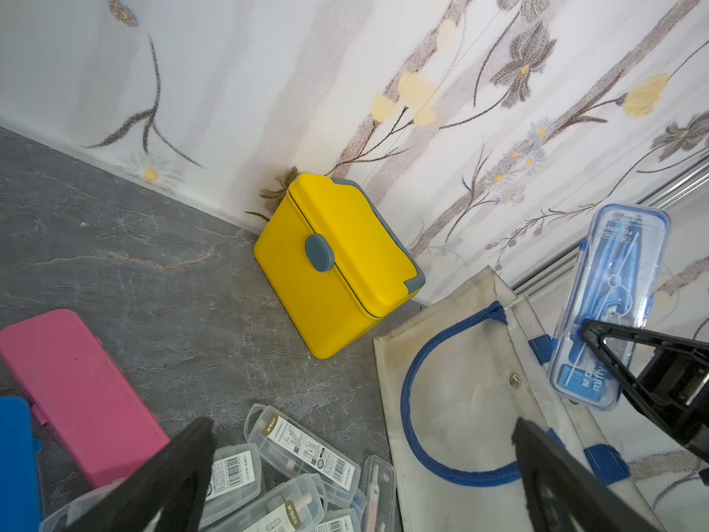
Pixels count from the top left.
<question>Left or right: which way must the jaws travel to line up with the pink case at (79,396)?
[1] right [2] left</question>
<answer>[2] left</answer>
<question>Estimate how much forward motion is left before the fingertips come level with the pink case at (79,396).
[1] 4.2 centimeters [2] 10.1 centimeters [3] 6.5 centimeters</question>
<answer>[2] 10.1 centimeters</answer>
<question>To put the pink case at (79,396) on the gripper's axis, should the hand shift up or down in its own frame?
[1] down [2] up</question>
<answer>[1] down</answer>
